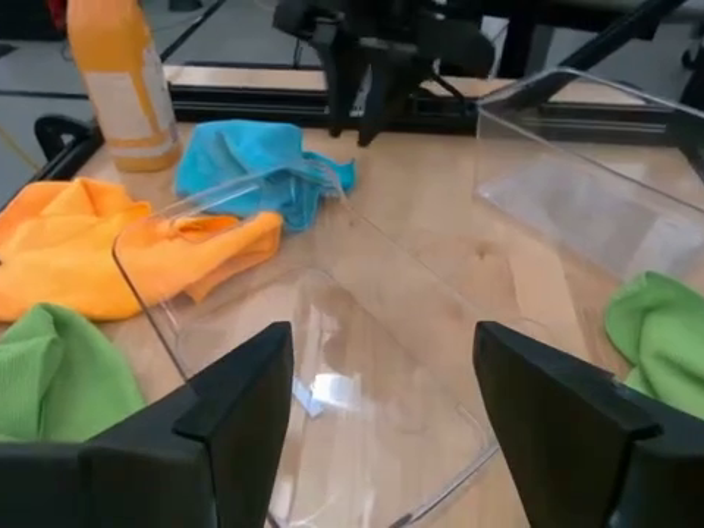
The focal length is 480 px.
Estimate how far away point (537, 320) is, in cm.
39.5
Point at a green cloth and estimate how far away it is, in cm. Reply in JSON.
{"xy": [37, 387], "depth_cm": 31.1}
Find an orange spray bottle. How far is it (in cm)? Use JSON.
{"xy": [116, 56], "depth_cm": 47.2}
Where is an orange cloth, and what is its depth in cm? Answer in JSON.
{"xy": [50, 235], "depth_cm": 43.4}
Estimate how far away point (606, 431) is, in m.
0.06
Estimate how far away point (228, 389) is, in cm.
7.3
